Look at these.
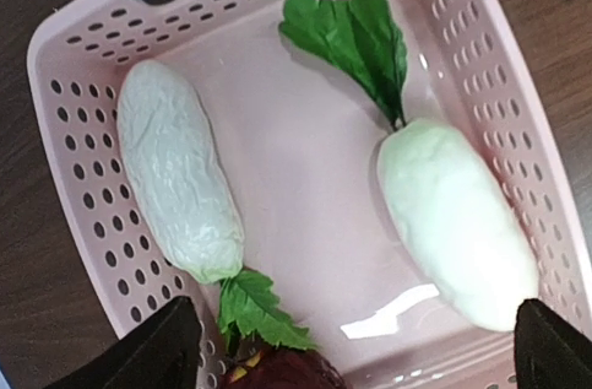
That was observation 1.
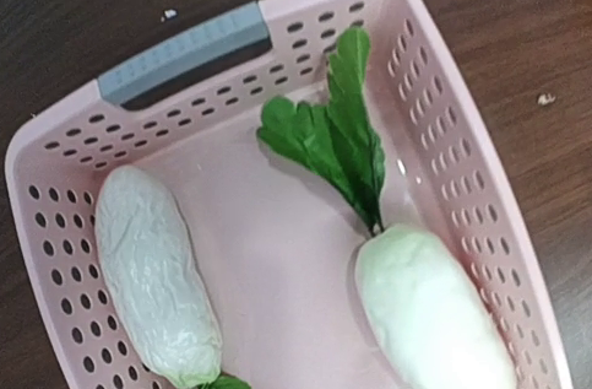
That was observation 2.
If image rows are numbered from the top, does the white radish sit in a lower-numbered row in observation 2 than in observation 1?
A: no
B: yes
A
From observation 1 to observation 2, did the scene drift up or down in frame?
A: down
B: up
A
